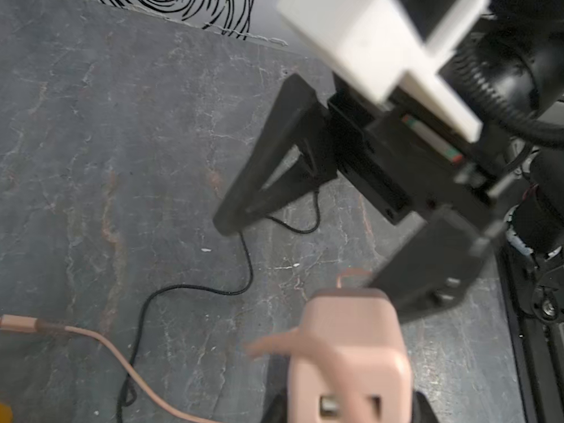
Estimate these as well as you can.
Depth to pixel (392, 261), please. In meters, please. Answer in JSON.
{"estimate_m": 0.137}

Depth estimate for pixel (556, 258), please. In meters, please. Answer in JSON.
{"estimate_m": 0.395}

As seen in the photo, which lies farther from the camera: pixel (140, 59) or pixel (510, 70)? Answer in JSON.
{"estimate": "pixel (140, 59)"}

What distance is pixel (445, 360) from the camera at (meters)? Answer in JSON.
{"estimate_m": 0.346}

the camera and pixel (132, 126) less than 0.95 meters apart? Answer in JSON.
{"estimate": true}

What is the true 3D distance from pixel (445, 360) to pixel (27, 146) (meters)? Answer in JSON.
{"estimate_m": 0.470}

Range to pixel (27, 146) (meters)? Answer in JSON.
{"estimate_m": 0.446}

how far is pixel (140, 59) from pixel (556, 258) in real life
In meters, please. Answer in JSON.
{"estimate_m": 0.577}

